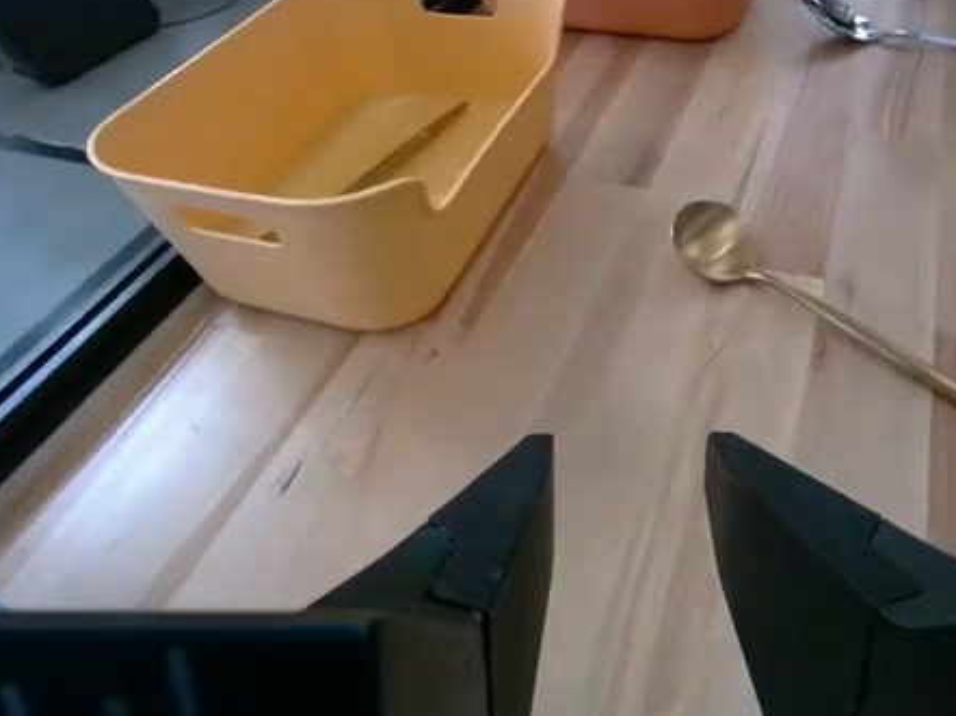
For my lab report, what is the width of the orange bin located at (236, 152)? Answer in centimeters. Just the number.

20.8

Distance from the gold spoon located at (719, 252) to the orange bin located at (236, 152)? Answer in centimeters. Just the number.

23.5

